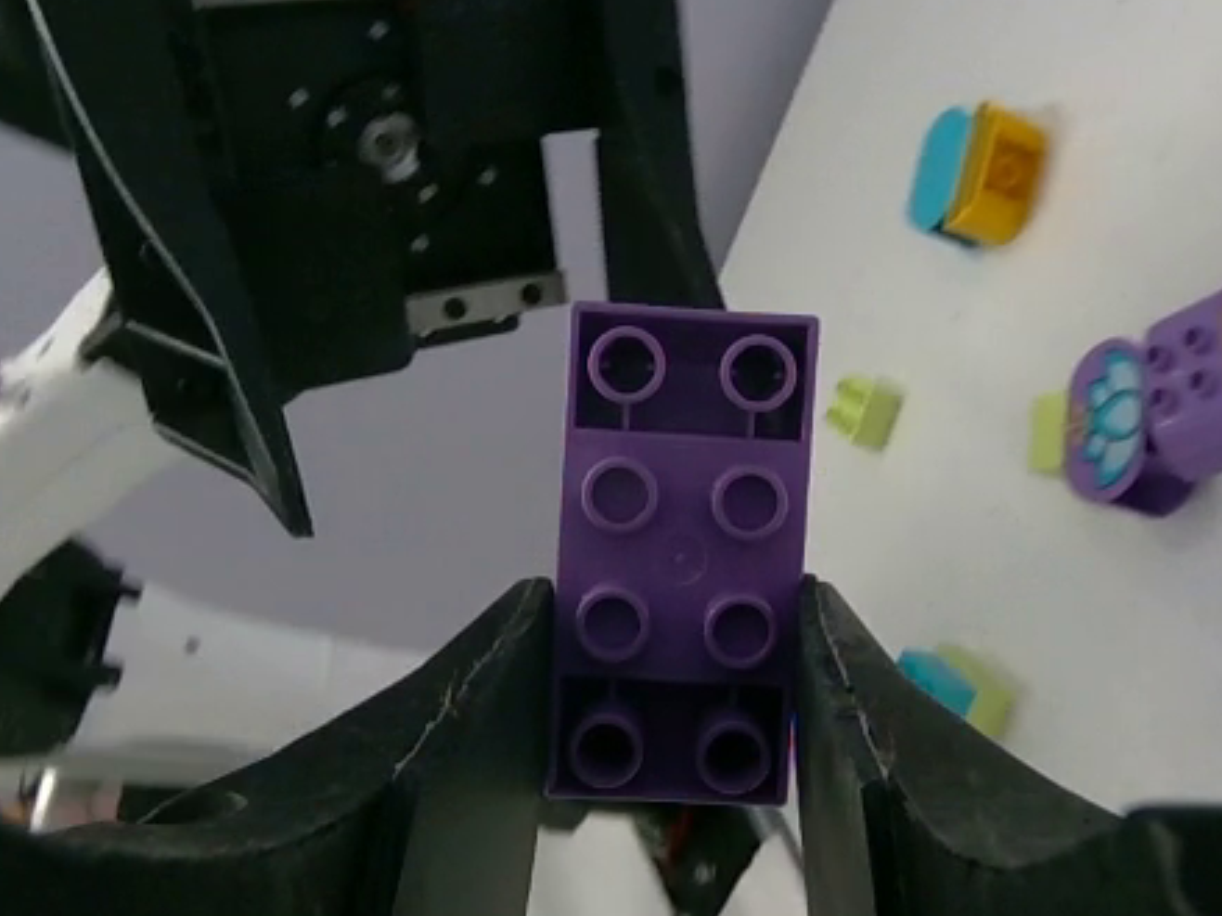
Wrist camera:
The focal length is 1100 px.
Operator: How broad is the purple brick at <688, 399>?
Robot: The physical width of the purple brick at <688, 399> comes out to 30 mm.
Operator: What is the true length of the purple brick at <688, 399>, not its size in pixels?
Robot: The longest side of the purple brick at <688, 399> is approximately 62 mm.
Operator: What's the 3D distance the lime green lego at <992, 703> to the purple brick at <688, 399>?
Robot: The distance separating the lime green lego at <992, 703> and the purple brick at <688, 399> is roughly 356 mm.
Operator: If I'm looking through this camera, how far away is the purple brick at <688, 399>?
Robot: The purple brick at <688, 399> sits 139 mm from the camera.
